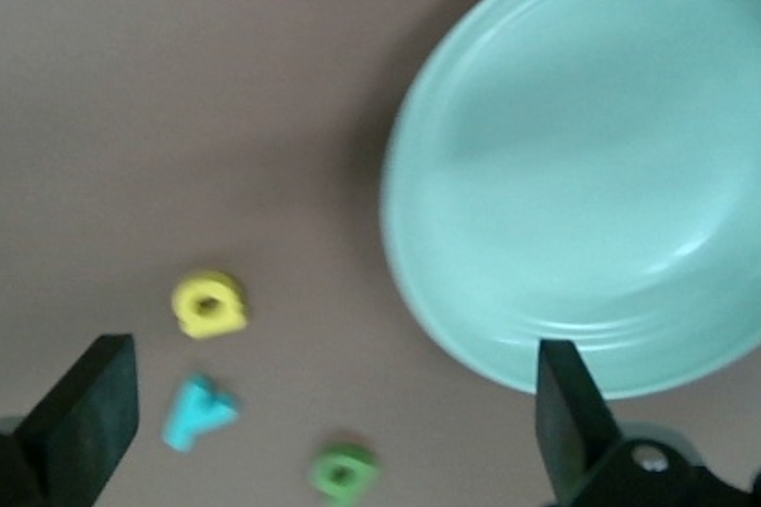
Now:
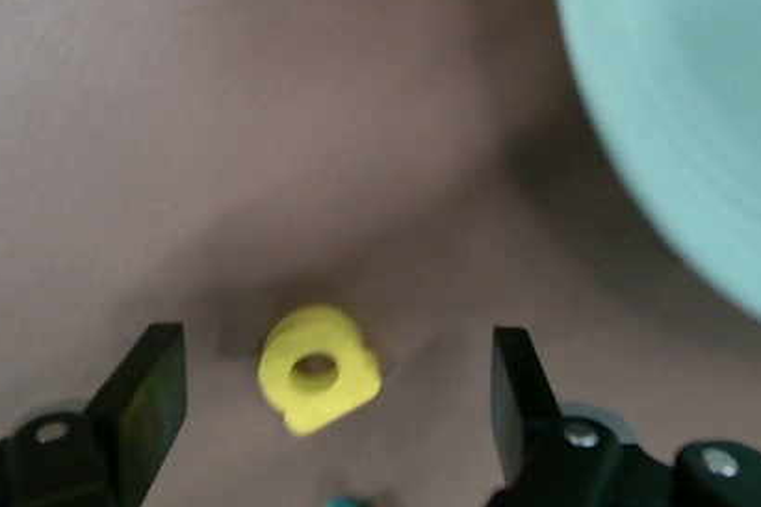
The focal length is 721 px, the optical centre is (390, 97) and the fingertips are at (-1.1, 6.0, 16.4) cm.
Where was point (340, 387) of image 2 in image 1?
[222, 319]
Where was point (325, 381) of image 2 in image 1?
[213, 313]
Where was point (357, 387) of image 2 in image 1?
[233, 322]
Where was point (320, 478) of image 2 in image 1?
[192, 362]
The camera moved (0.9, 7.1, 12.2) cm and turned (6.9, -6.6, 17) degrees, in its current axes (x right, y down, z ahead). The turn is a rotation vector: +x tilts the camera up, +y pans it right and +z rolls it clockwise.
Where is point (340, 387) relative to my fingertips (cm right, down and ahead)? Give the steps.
Same point in image 1: (222, 319)
Lens distortion: small
Corrected for the turn = (222, 319) rotated by (-6.9, 6.6, -17) degrees = (388, 442)
Disparity in y = 442 - 387 = 55 px
Pixels from centre = 442 - 97 = 345 px
Depth = (focal length * move down - pixels from centre * move ahead) / disparity = (721 * 7.1 - 345 * 12.2) / 55 = (5119.1 - 4209) / 55 = 910.1 / 55 = 16.5 cm
Right of the camera = (x - centre x) * depth / focal length = (340 - 390) * 16.5 / 721 = -1.1 cm
Down from the camera = (y - centre y) * depth / focal length = (387 - 97) * 16.5 / 721 = 6.6 cm
Offset = (right, down, depth) - fingertips = (-1.1, 6.6, 16.5) - (-1.1, 6.0, 16.4) = (0.0, 0.6, 0.1) cm
Is that point where the fingertips would close? yes
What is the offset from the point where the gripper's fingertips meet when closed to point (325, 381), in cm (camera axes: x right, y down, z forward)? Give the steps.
Same point in image 1: (213, 313)
Lens distortion: small
Corrected for the turn = (213, 313) rotated by (-6.9, 6.6, -17) degrees = (377, 438)
Disparity in y = 438 - 381 = 57 px
Pixels from centre = 438 - 97 = 341 px
Depth = (focal length * move down - pixels from centre * move ahead) / disparity = (721 * 7.1 - 341 * 12.2) / 57 = (5119.1 - 4160.2) / 57 = 958.9 / 57 = 16.8 cm
Right of the camera = (x - centre x) * depth / focal length = (325 - 390) * 16.8 / 721 = -1.5 cm
Down from the camera = (y - centre y) * depth / focal length = (381 - 97) * 16.8 / 721 = 6.6 cm
Offset = (right, down, depth) - fingertips = (-1.5, 6.6, 16.8) - (-1.1, 6.0, 16.4) = (-0.4, 0.6, 0.4) cm
Is that point where the fingertips would close? yes
